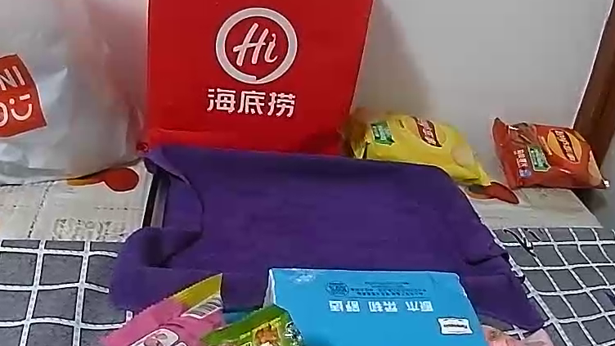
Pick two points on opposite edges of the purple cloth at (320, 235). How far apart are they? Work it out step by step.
True size ≈ 34.5 cm
Opposite edges: (146, 227), (498, 245)
Size in pixels = √((498 - 146)² + (245 - 227)²) = 352 px
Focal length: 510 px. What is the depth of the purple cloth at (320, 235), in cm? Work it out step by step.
Distance from the camera = focal length × true size / size in pixels = 510 × 34.5 / 352 = 50.0 cm
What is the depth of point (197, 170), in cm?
54.6
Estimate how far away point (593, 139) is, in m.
0.765
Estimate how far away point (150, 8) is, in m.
0.461
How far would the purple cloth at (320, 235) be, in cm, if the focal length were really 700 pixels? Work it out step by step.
Distance from the camera = focal length × true size / size in pixels = 700 × 34.5 / 352 = 68.6 cm
